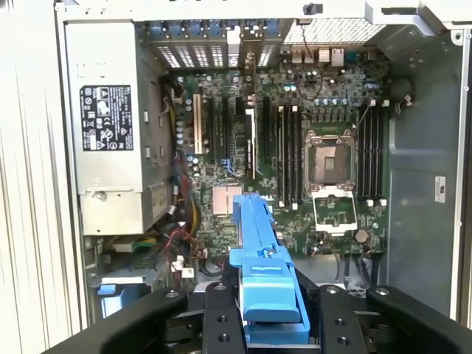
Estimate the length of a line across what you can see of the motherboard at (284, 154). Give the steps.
Real size ~ 30.2 cm
Edge pixels: (186, 157), (384, 152)
Size in pixels = sqrt((384 - 186)**2 + (157 - 152)**2) = 198 px
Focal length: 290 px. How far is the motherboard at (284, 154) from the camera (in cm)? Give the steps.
Distance = focal length * real size / size in pixels = 290 * 30.2 / 198 = 44.2 cm
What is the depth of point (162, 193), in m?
0.383
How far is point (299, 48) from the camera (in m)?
0.397
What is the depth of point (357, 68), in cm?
43.5
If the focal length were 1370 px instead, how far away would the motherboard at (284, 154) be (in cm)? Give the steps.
Distance = focal length * real size / size in pixels = 1370 * 30.2 / 198 = 209.0 cm
